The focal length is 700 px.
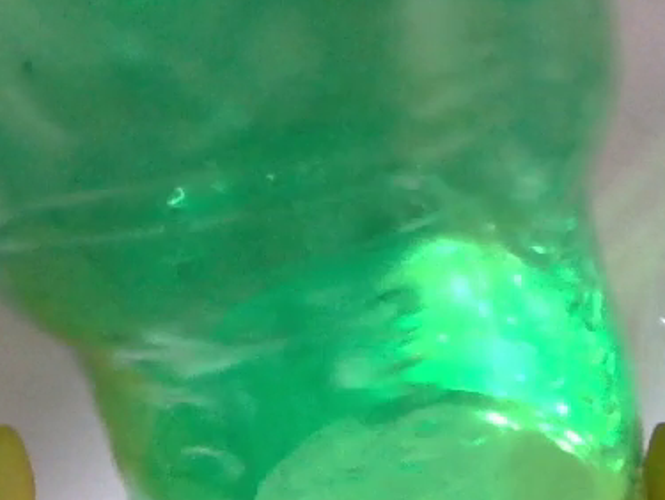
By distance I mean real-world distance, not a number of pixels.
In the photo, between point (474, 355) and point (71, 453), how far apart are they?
7.6cm

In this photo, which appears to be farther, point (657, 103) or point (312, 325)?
point (657, 103)

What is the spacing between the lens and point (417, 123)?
99 mm

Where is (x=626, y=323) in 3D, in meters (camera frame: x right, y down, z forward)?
(0.058, 0.014, 0.138)

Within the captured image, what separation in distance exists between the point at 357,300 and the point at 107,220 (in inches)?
1.43

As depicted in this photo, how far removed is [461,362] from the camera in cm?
8.6

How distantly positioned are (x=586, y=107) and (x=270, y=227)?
0.06m

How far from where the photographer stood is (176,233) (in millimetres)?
93

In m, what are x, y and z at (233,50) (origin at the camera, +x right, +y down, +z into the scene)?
(-0.013, -0.027, 0.093)

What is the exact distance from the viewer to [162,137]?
0.308ft

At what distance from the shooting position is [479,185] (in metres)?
0.10

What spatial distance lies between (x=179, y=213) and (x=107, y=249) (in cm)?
1.1

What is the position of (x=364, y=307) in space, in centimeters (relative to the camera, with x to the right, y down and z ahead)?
(0.4, 0.7, 8.7)

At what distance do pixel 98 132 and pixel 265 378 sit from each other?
4.0 centimetres

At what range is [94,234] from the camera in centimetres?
9.5

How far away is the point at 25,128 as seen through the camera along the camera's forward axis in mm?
94

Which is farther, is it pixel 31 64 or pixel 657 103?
pixel 657 103

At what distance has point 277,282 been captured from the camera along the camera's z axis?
89mm

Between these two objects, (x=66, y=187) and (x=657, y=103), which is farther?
(x=657, y=103)

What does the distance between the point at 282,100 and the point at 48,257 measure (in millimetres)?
40

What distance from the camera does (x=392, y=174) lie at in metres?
0.10
